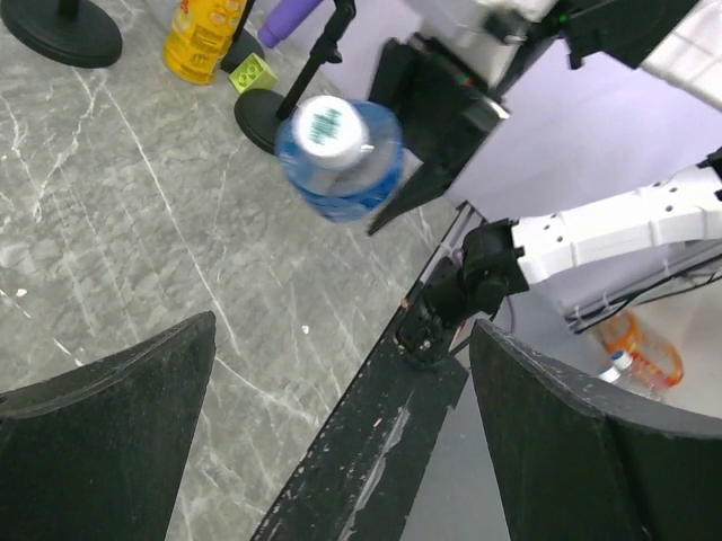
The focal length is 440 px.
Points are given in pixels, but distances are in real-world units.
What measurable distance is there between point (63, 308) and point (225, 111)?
1.076 feet

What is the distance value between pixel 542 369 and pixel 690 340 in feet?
3.191

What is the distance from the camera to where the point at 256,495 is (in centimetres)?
35.3

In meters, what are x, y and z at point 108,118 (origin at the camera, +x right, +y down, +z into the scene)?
(-0.260, -0.160, 0.453)

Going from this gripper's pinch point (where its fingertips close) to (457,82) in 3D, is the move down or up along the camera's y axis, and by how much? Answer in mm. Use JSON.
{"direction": "up", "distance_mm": 133}

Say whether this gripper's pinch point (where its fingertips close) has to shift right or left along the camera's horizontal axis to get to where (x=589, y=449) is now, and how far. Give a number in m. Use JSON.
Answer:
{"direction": "right", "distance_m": 0.043}

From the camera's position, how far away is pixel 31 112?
1.333 feet

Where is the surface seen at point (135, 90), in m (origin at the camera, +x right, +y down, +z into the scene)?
(-0.252, -0.206, 0.493)

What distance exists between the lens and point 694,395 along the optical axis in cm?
85.5

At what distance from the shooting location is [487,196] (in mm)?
795

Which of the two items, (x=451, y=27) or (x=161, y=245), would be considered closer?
(x=451, y=27)

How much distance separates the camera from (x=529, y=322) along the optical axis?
72.8 centimetres

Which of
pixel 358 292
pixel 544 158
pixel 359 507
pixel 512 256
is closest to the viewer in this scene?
pixel 359 507

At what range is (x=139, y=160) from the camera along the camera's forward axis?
44.8 cm

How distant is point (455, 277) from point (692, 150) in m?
0.413

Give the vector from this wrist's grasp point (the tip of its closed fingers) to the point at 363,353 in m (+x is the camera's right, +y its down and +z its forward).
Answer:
(0.011, 0.072, 0.344)

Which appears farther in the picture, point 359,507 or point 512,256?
point 512,256

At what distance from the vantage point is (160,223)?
1.401ft

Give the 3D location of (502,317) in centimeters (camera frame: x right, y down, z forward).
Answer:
(22.2, 6.8, 68.5)

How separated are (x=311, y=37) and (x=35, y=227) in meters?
0.586

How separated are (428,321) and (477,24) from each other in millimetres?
399

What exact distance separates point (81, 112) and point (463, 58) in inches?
15.11

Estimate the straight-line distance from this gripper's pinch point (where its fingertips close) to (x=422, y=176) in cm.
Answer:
18.2

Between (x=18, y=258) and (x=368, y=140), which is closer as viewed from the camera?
(x=368, y=140)

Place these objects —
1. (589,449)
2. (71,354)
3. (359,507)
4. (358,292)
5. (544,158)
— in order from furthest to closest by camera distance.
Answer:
(544,158) → (358,292) → (359,507) → (71,354) → (589,449)

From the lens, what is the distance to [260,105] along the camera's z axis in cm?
58.4

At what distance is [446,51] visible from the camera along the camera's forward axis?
26.8 centimetres
